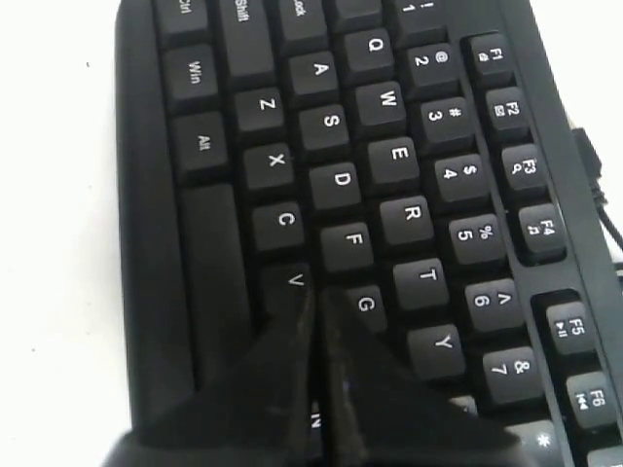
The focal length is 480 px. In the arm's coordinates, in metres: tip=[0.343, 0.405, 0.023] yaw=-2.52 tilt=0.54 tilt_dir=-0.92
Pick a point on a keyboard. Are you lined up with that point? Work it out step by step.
Keyboard: pixel (375, 148)
Going straight down, the gripper lands at: (316, 344)
Error right in the picture ≈ 0.017 m
Error up in the picture ≈ 0.058 m
Picture right, in the arm's axes = (cos(yaw), sin(yaw)) = (cos(-2.52), sin(-2.52)) = (-0.813, -0.582)
Picture up, in the arm's axes = (-sin(yaw), cos(yaw)) = (0.582, -0.813)
Move = error right × picture right + error up × picture up = 0.017 × (-0.813, -0.582) + 0.058 × (0.582, -0.813) = (0.020, -0.057) m
New position = tip + move = (0.343, 0.405) + (0.020, -0.057) = (0.363, 0.348) m
Length of the move = √(0.020² + (-0.057)²) = 0.060 m
Lined up (within 0.02 m)? 0.060 ≥ 0.02, so no
